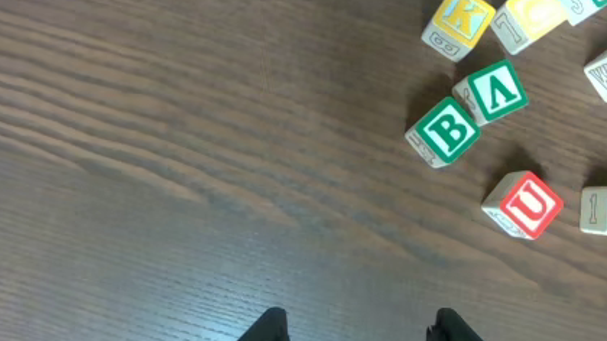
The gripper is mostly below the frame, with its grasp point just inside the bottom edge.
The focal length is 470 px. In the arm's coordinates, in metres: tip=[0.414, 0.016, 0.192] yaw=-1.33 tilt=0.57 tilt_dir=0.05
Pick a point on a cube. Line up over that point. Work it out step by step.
Cube: pixel (444, 133)
Where the gripper would land: (316, 255)
Error right in the picture ≈ 0.071 m
Error up in the picture ≈ 0.072 m
Picture right, in the arm's axes = (cos(yaw), sin(yaw)) = (cos(-1.33), sin(-1.33)) = (0.238, -0.971)
Picture up, in the arm's axes = (-sin(yaw), cos(yaw)) = (0.971, 0.238)
Move = error right × picture right + error up × picture up = 0.071 × (0.238, -0.971) + 0.072 × (0.971, 0.238) = (0.087, -0.052) m
Goal = tip + move = (0.414, 0.016) + (0.087, -0.052) = (0.501, -0.036) m
Length of the move = √(0.087² + (-0.052)²) = 0.101 m
Lined up already (within 0.02 m)? 0.101 ≥ 0.02, so no
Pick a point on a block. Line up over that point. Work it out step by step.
Block: pixel (460, 22)
Where the gripper would land: (316, 255)
Error right in the picture ≈ 0.082 m
Error up in the picture ≈ 0.140 m
Picture right, in the arm's axes = (cos(yaw), sin(yaw)) = (cos(-1.33), sin(-1.33)) = (0.238, -0.971)
Picture up, in the arm's axes = (-sin(yaw), cos(yaw)) = (0.971, 0.238)
Move = error right × picture right + error up × picture up = 0.082 × (0.238, -0.971) + 0.140 × (0.971, 0.238) = (0.155, -0.046) m
Goal = tip + move = (0.414, 0.016) + (0.155, -0.046) = (0.569, -0.030) m
Length of the move = √(0.155² + (-0.046)²) = 0.162 m
Lined up already (within 0.02 m)? 0.162 ≥ 0.02, so no
